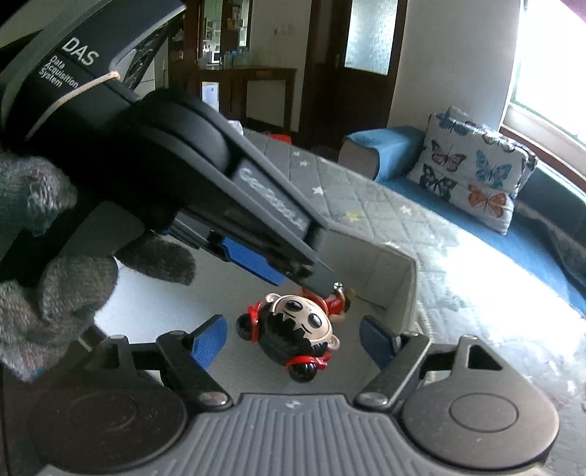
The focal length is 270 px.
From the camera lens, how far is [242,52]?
2.29 metres

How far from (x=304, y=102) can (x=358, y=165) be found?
58.27 inches

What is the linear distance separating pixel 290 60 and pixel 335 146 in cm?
91.4

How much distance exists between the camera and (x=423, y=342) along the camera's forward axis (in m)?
0.08

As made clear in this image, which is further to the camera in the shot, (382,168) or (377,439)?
(382,168)

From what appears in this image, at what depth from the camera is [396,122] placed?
1.59 metres

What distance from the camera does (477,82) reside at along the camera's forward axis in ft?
3.48

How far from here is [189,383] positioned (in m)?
0.06

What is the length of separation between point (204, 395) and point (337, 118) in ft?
8.06

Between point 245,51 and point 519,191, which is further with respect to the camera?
point 245,51

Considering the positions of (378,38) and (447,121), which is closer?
(447,121)

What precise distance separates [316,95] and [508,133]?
1645mm

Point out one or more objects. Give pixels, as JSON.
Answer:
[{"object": "shallow grey-white box", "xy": [397, 278]}, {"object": "grey knitted glove", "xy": [55, 289]}]

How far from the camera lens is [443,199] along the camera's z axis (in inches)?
43.95

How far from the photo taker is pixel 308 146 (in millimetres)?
2397

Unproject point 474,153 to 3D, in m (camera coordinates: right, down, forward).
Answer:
(0.873, -0.471, 1.001)

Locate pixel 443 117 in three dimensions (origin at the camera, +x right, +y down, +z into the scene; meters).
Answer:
(0.781, -0.689, 1.090)

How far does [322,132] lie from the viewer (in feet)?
7.89
